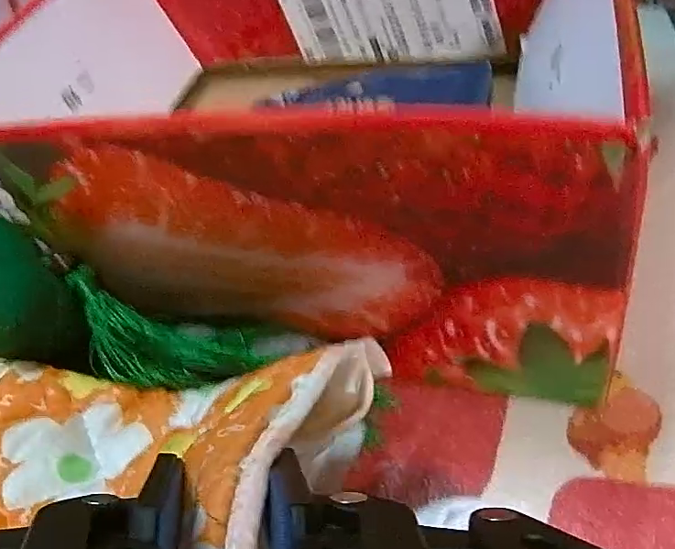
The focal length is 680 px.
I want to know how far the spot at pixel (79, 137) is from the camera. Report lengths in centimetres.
Around 21.8 cm.
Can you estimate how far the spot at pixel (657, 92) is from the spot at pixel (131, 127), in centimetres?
Looks like 31.1 cm.
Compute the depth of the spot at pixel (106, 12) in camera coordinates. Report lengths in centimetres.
Approximately 39.0 cm.
